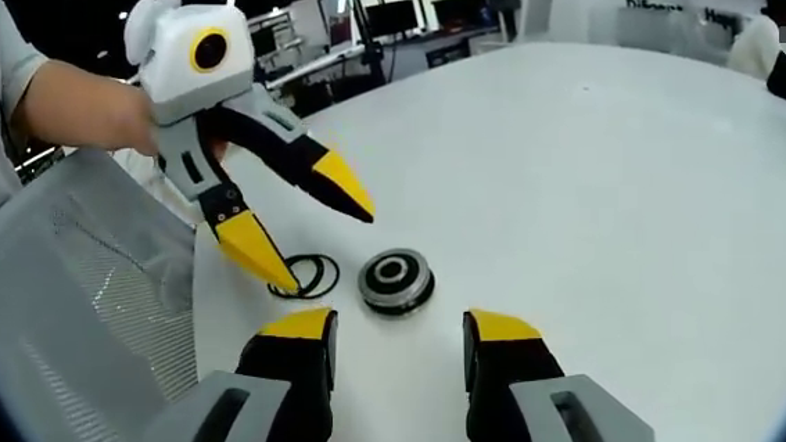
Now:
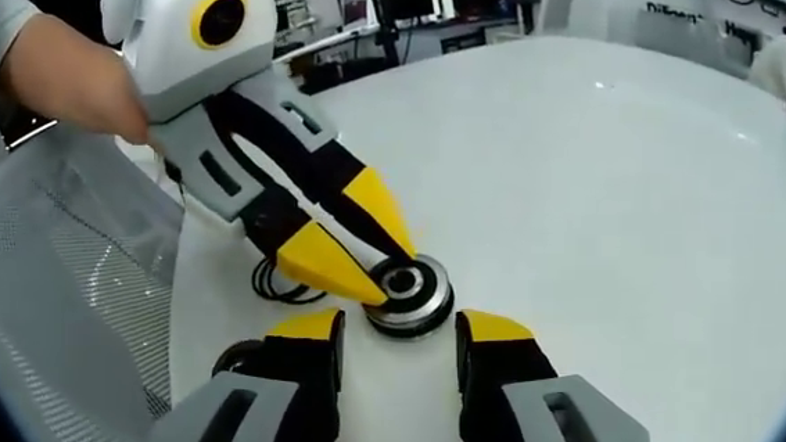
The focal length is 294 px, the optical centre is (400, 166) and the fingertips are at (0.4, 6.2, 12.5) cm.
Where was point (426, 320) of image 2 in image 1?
[412, 298]
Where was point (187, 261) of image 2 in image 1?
[204, 277]
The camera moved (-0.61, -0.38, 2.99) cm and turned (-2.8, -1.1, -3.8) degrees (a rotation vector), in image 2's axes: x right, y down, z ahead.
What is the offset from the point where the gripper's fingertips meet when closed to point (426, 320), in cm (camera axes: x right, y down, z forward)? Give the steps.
In image 1: (412, 298)
Lens distortion: too large to triangulate
Depth ≈ 11.2 cm
Right of the camera ≈ 1.1 cm
Down from the camera ≈ 6.5 cm
From the fingertips = (right, down, depth) - fingertips = (1.1, 6.5, 11.2) - (0.4, 6.2, 12.5) = (0.7, 0.3, -1.3) cm
Between the fingers? yes
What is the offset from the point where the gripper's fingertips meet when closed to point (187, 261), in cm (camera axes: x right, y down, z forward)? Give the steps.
In image 1: (204, 277)
Lens distortion: too large to triangulate
Depth ≈ 18.8 cm
Right of the camera ≈ -17.6 cm
Down from the camera ≈ 7.9 cm
From the fingertips = (right, down, depth) - fingertips = (-17.6, 7.9, 18.8) - (0.4, 6.2, 12.5) = (-18.0, 1.7, 6.3) cm
Between the fingers? no
